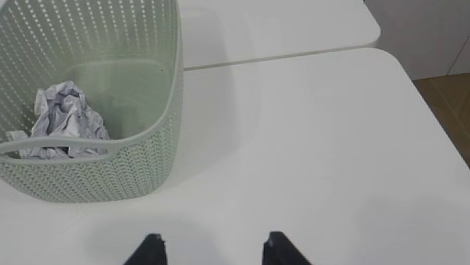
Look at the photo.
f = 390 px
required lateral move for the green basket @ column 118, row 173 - left
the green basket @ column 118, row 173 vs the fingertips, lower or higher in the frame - higher
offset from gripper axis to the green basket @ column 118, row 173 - 6.3 cm left, 4.8 cm down
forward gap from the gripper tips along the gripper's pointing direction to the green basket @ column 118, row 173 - 14.9 cm
